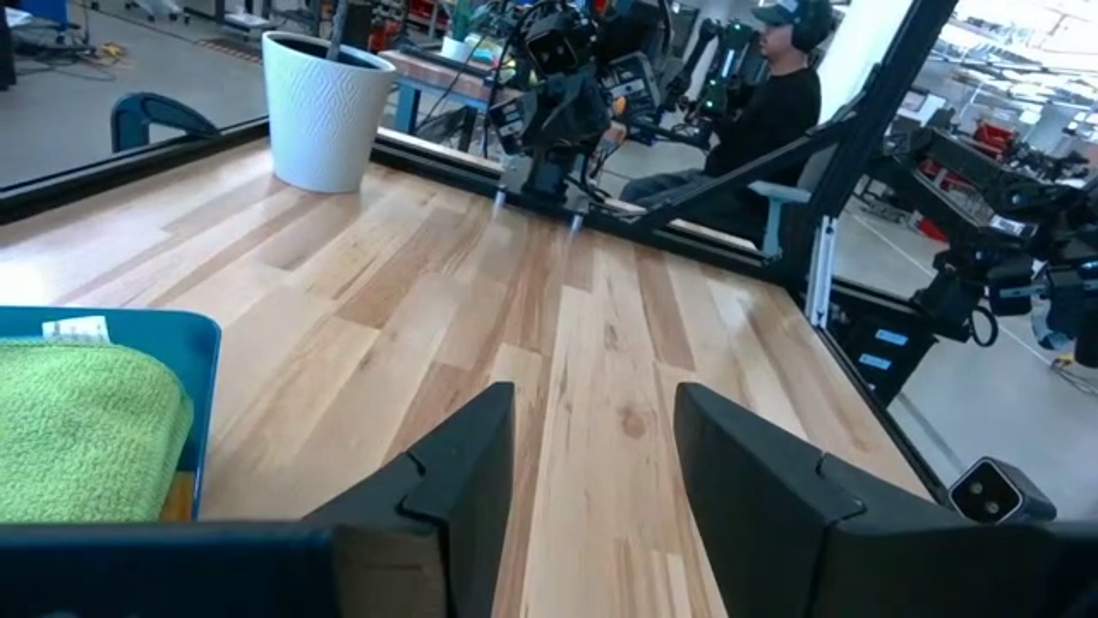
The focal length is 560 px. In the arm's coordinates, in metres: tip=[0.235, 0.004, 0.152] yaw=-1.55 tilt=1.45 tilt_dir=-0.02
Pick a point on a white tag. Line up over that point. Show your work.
White tag: at (78, 328)
Spot straight below the gripper: below the image
Error right in the image ≈ -0.189 m
Error up in the image ≈ 0.113 m
Image right, in the arm's axes = (cos(yaw), sin(yaw)) = (cos(-1.55), sin(-1.55)) = (0.021, -1.000)
Image up, in the arm's axes = (-sin(yaw), cos(yaw)) = (1.000, 0.021)
Move = error right · image right + error up · image up = -0.189 · (0.021, -1.000) + 0.113 · (1.000, 0.021) = (0.109, 0.191) m
Target = tip + move = (0.235, 0.004) + (0.109, 0.191) = (0.344, 0.195) m
Length of the move = √(0.109² + 0.191²) = 0.220 m
Lined up before the move (within 0.02 m)? 0.220 ≥ 0.02, so no
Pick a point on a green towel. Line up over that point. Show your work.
Green towel: at (96, 412)
Spot straight below the gripper: below the image
Error right in the image ≈ -0.141 m
Error up in the image ≈ 0.056 m
Image right, in the arm's axes = (cos(yaw), sin(yaw)) = (cos(-1.55), sin(-1.55)) = (0.021, -1.000)
Image up, in the arm's axes = (-sin(yaw), cos(yaw)) = (1.000, 0.021)
Move = error right · image right + error up · image up = -0.141 · (0.021, -1.000) + 0.056 · (1.000, 0.021) = (0.053, 0.142) m
Target = tip + move = (0.235, 0.004) + (0.053, 0.142) = (0.288, 0.146) m
Length of the move = √(0.053² + 0.142²) = 0.152 m
Lined up before the move (within 0.02 m)? 0.152 ≥ 0.02, so no
